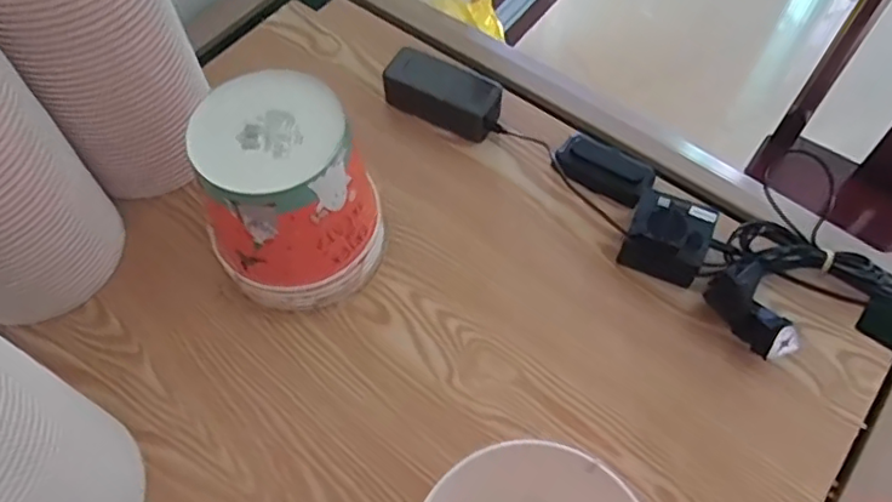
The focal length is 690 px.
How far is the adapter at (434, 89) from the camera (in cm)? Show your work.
Edge pixels: (385, 67), (499, 117)
True size: about 14.1 cm
Size in the image = sqrt((499 - 385)^2 + (117 - 67)^2) = 124 px
Depth = focal length * true size / size in the image = 690 * 14.1 / 124 = 78.5 cm
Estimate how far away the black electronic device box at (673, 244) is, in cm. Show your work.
Edge pixels: (682, 199), (653, 277)
True size: about 8.3 cm
Size in the image = sqrt((682 - 653)^2 + (277 - 199)^2) = 83 px
Depth = focal length * true size / size in the image = 690 * 8.3 / 83 = 69.0 cm
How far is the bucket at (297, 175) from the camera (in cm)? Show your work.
Edge pixels: (258, 70), (321, 306)
True size: about 22.5 cm
Size in the image = sqrt((321 - 258)^2 + (306 - 70)^2) = 244 px
Depth = focal length * true size / size in the image = 690 * 22.5 / 244 = 63.6 cm
